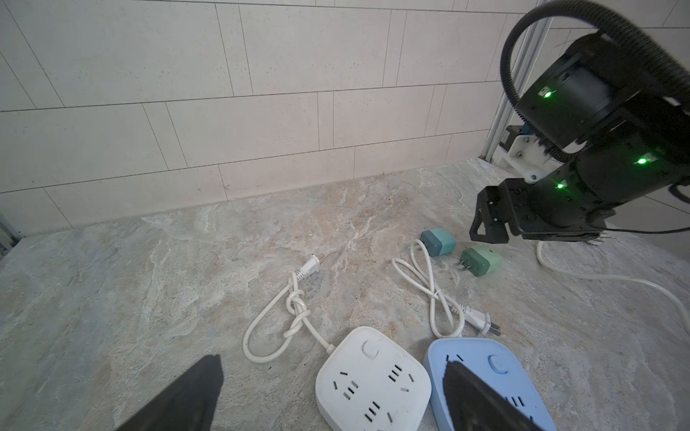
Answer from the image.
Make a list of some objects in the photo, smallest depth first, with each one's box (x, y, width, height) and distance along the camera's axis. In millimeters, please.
1. white power strip: [316, 326, 115, 105], 238 mm
2. blue power strip: [423, 338, 133, 93], 255 mm
3. teal power adapter: [420, 228, 37, 29], 407 mm

